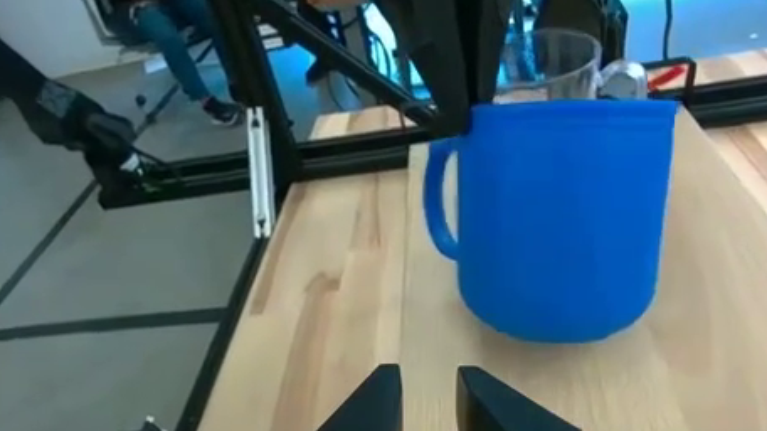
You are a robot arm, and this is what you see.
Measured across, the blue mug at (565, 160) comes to 11 centimetres.
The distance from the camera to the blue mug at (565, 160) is 19 centimetres.
